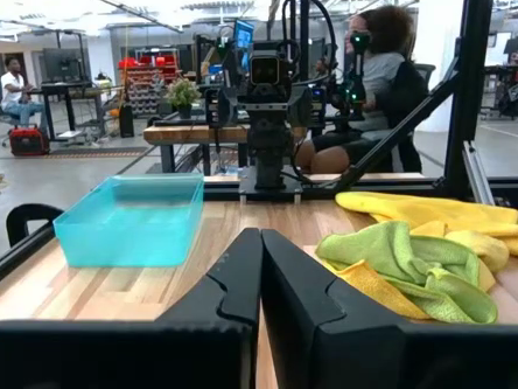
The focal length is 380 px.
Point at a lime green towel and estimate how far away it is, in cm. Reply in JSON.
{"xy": [427, 265], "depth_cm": 41.6}
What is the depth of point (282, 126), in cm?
71.4
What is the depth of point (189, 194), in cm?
77.1
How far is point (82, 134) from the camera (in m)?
5.309
